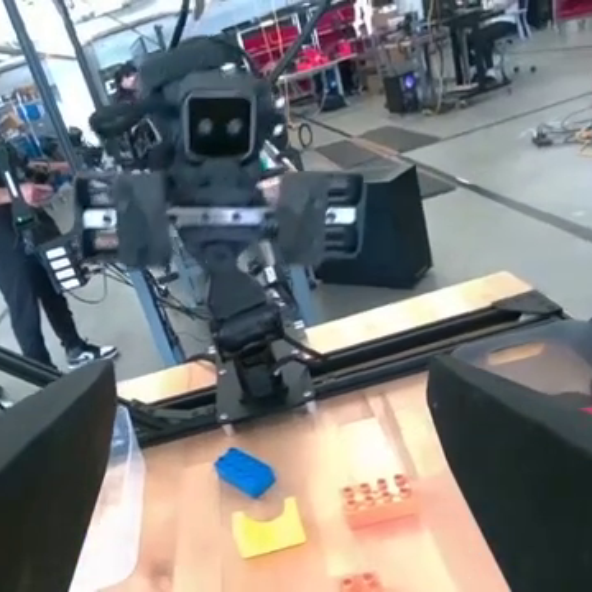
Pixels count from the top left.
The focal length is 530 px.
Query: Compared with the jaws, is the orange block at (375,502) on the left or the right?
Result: right
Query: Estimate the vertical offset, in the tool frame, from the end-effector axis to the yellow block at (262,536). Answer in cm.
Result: 33.8 down
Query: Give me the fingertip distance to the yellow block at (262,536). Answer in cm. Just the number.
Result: 44.7
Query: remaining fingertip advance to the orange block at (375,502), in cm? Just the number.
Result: 28.6
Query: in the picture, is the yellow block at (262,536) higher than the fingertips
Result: no
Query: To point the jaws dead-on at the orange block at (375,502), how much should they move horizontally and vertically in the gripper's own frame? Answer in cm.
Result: 12.1 right, then 29.1 down
